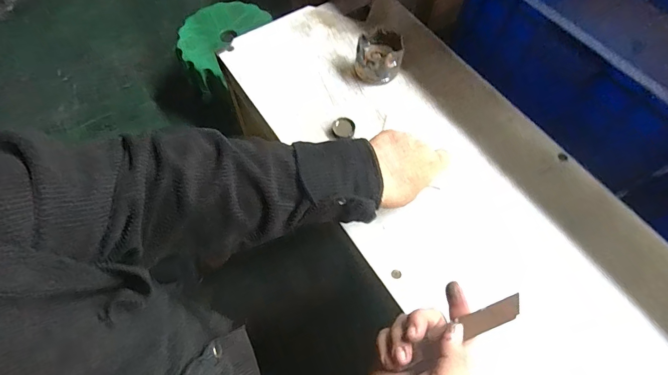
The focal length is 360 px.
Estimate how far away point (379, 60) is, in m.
0.483
